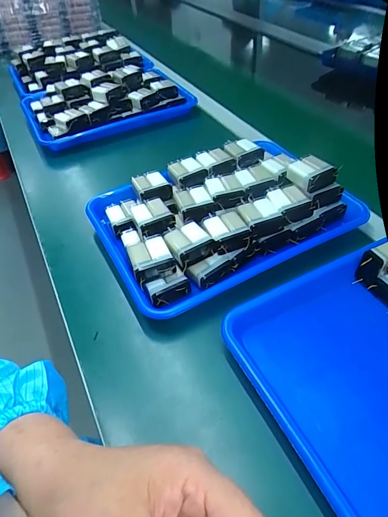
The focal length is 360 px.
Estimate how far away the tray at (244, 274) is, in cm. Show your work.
Edges: (136, 310), (360, 200)
Real size ≈ 34.3 cm
Size in the image = √((360 − 136)² + (310 − 200)²) = 250 px
Depth = focal length × real size ÷ size in the image = 360 × 34.3 ÷ 250 = 49.4 cm
